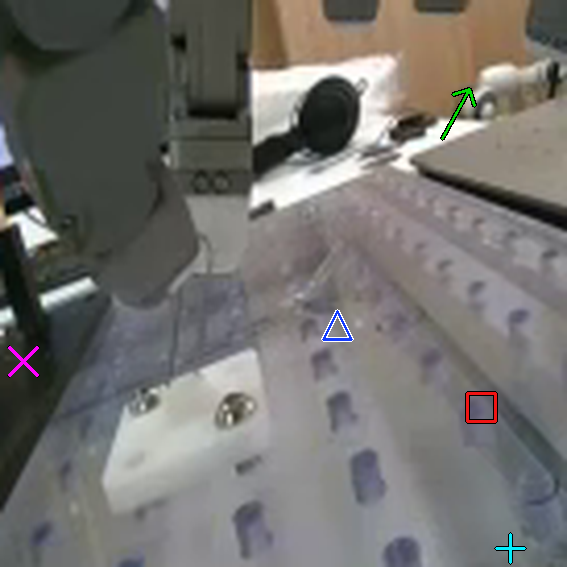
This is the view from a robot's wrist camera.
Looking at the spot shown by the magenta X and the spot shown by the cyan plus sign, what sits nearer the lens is the spot shown by the cyan plus sign.
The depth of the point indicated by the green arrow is 264 centimeters.
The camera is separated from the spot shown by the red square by 12 centimeters.
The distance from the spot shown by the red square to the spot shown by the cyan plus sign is 3 centimeters.
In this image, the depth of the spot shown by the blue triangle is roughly 18 centimeters.
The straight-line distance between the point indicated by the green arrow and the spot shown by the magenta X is 269 centimeters.
